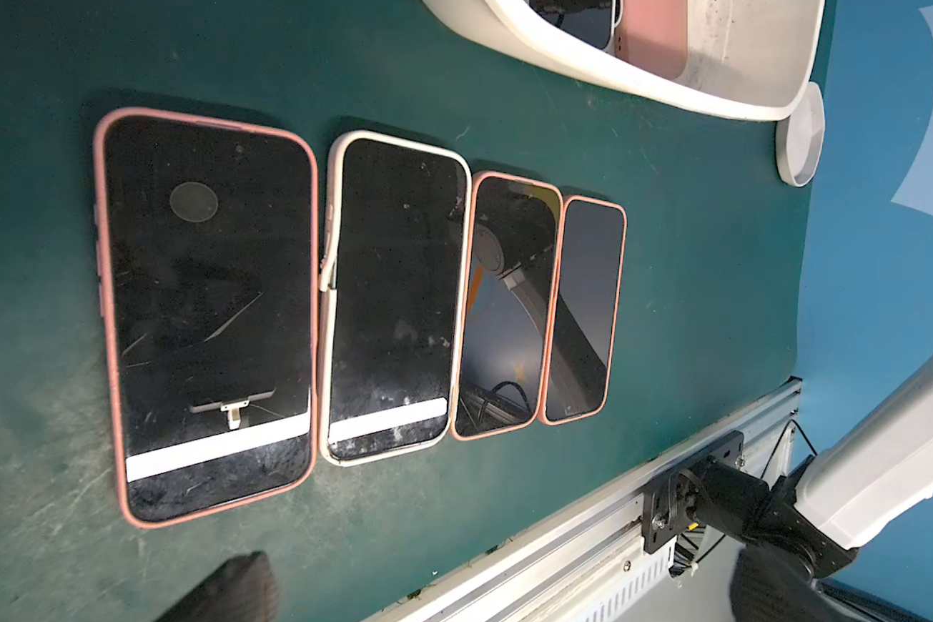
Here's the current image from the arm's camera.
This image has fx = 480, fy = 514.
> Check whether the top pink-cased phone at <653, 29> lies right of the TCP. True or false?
true
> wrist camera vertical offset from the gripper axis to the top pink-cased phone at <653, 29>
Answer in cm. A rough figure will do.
Shift 8 centimetres up to line up.
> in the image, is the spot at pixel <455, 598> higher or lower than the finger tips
The spot at pixel <455, 598> is lower in the image.
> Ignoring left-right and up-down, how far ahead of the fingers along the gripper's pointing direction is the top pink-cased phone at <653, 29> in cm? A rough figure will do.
The top pink-cased phone at <653, 29>: 33 centimetres.
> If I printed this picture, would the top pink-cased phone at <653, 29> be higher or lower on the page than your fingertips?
The top pink-cased phone at <653, 29> is higher in the picture.
